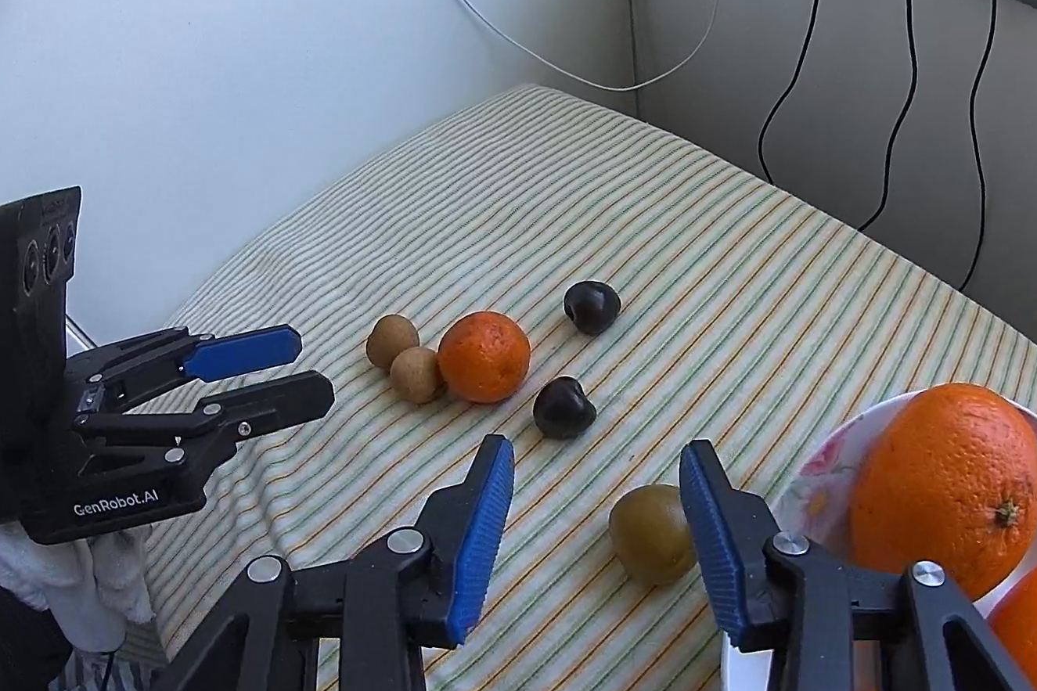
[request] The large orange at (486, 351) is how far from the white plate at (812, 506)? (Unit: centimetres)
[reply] They're about 13.1 centimetres apart.
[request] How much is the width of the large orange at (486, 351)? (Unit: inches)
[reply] 1.5 inches, roughly.
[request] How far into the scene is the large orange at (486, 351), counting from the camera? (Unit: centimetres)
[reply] 18.5 centimetres, roughly.
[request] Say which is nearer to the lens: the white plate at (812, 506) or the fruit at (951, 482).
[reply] That would be the fruit.
